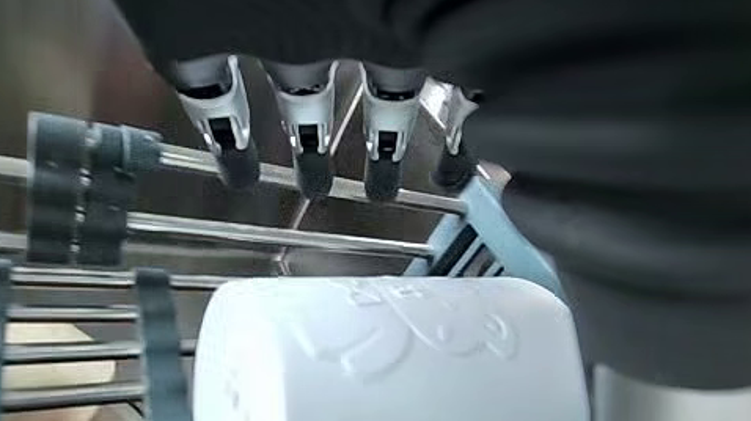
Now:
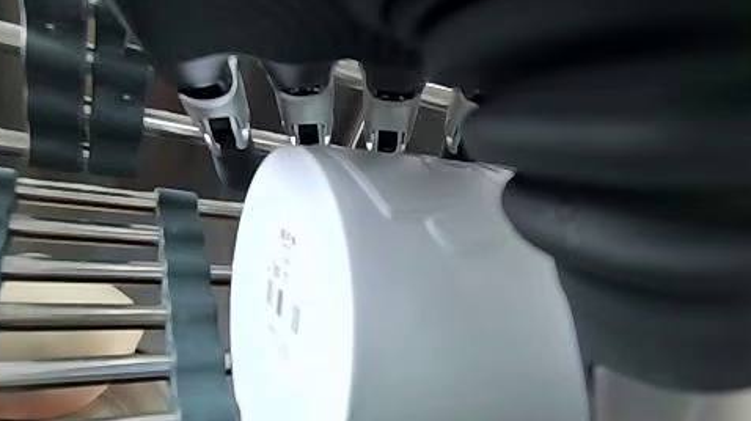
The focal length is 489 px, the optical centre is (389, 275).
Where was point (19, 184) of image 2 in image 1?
[14, 273]
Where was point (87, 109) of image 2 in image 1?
[79, 216]
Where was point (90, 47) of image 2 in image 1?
[85, 174]
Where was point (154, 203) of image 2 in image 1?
[132, 281]
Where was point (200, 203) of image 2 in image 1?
[172, 279]
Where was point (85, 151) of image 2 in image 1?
[75, 246]
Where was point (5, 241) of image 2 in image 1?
[5, 328]
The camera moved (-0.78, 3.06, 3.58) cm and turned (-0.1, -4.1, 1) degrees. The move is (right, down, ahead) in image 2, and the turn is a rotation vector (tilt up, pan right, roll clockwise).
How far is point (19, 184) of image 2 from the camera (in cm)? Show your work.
Match in image 1: (14, 273)
Lens distortion: small
Without the rotation = (14, 273) rotated by (0.1, 4.1, -1) degrees = (67, 278)
Parallax in y = 278 − 184 = 94 px
Pixels from centre = 278 − 275 = 3 px
Depth = (focal length × move down − pixels from centre × move ahead) / parallax = (489 × 3.06 − 3 × 3.58) / 94 = (1496.34 − 10.74) / 94 = 1485.6 / 94 = 15.8 cm
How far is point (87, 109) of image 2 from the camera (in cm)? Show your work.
Match in image 1: (79, 216)
Lens distortion: small
Without the rotation = (79, 216) rotated by (0.1, 4.1, -1) degrees = (125, 222)
Parallax in y = 222 − 109 = 113 px
Pixels from centre = 222 − 275 = -53 px
Depth = (focal length × move down − pixels from centre × move ahead) / parallax = (489 × 3.06 − (-53) × 3.58) / 113 = (1496.34 − (-189.74)) / 113 = 1686.08 / 113 = 14.9 cm
